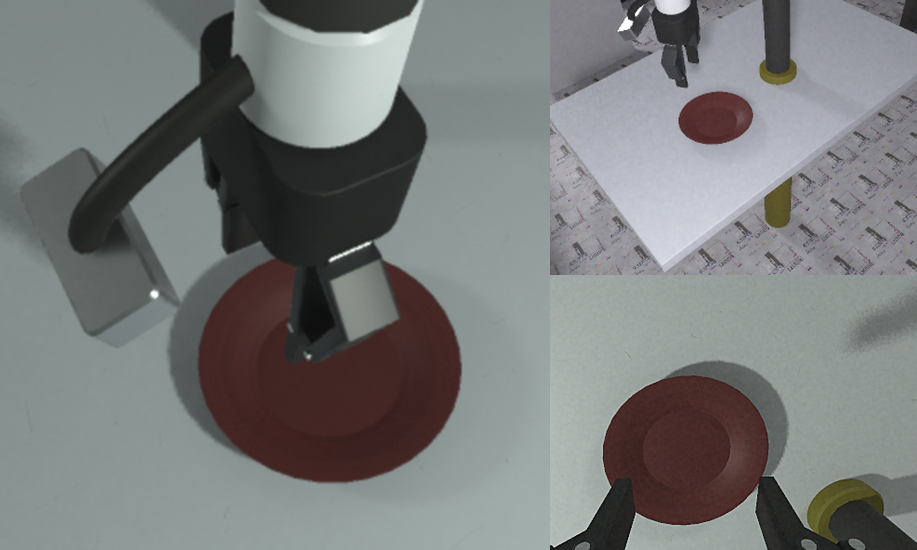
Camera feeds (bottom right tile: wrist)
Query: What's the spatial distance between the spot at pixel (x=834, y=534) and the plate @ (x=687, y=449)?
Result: 200mm
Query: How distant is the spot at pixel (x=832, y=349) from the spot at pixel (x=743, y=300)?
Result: 101mm
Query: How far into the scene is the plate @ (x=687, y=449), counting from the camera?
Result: 253mm
